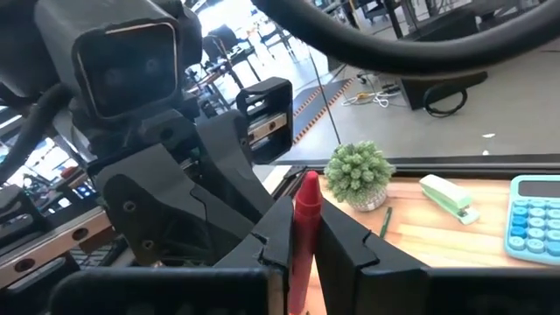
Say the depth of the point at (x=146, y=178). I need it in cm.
12.3 centimetres
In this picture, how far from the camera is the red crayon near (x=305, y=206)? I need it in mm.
87 millimetres
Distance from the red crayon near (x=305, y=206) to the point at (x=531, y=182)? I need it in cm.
55.4 centimetres
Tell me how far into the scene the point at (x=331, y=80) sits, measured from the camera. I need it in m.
4.384 metres
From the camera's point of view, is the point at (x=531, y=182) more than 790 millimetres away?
no
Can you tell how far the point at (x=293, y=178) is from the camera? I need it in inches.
34.6 inches
